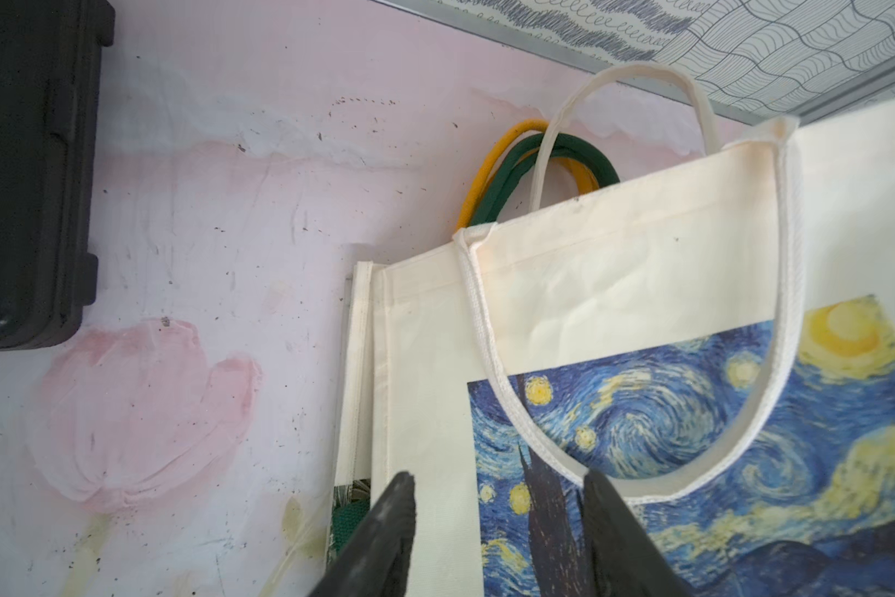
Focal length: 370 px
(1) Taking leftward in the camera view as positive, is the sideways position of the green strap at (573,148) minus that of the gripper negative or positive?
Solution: negative
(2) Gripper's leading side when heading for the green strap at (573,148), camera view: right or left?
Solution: right
